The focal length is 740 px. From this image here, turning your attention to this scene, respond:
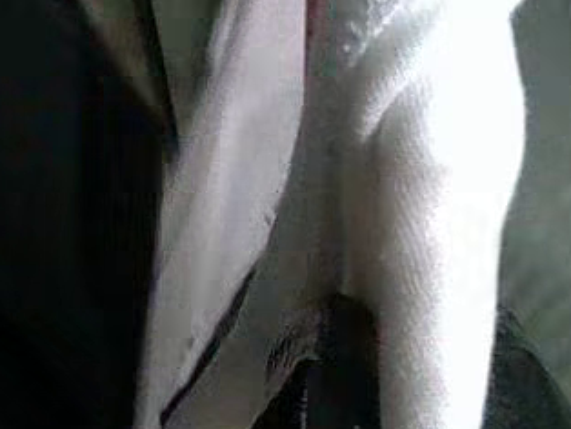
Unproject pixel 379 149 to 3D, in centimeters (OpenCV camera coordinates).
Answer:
(0.8, -0.6, 6.5)

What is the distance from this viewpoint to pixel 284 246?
9.6 centimetres

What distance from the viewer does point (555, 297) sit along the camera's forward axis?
403 mm

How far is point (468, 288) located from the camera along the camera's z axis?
6.3cm

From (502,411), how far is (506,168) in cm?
2.2

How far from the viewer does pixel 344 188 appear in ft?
0.236

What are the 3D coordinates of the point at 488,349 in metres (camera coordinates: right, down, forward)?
(0.018, 0.012, 0.064)

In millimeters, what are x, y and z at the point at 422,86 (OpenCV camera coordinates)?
(12, -11, 64)

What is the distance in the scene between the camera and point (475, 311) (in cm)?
6.3

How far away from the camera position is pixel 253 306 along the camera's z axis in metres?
0.109

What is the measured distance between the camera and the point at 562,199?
419 millimetres

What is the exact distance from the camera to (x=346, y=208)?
7.2 centimetres

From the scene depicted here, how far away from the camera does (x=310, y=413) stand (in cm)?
6.1

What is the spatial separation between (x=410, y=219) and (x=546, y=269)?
1.226 feet

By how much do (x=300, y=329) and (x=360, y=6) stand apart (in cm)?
3.7
